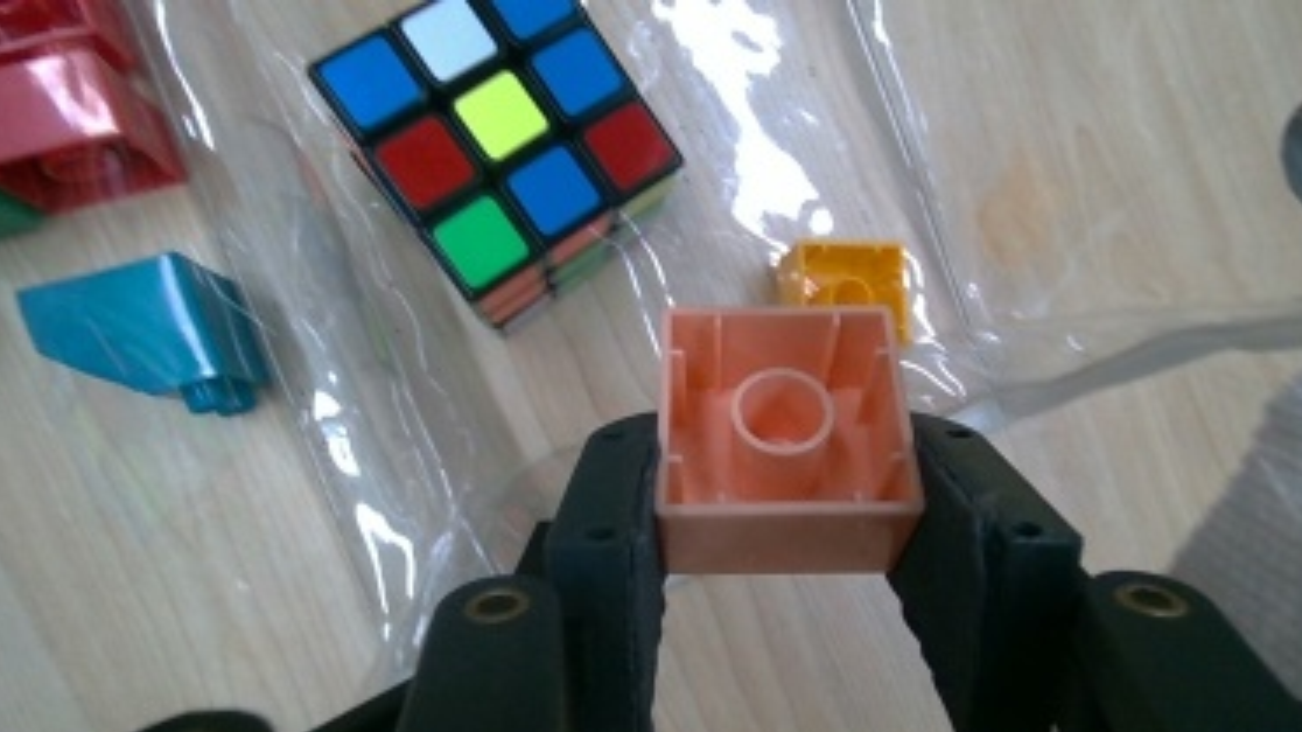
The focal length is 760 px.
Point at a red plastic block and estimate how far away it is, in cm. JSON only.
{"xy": [54, 103], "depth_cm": 15.9}
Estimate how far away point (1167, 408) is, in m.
0.27
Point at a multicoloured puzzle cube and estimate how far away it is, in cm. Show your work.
Location: (491, 152)
Opposite edges: (397, 204), (614, 56)
Span in the image = √((614 - 397)² + (204 - 56)²) = 263 px
True span ≈ 5.5 cm
Depth = focal length × true span / span in the image = 760 × 5.5 / 263 = 15.9 cm
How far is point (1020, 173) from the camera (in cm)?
25.2
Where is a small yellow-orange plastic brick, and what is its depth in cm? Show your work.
Location: (845, 281)
Opposite edges: (777, 287), (907, 294)
Span in the image = √((907 - 777)² + (294 - 287)²) = 130 px
True span ≈ 3.7 cm
Depth = focal length × true span / span in the image = 760 × 3.7 / 130 = 21.6 cm
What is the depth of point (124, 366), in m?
0.16
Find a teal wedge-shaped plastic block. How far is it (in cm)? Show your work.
Location: (141, 327)
Opposite edges: (126, 388), (173, 252)
Span in the image = √((173 - 126)² + (388 - 252)²) = 144 px
True span ≈ 3.1 cm
Depth = focal length × true span / span in the image = 760 × 3.1 / 144 = 16.4 cm
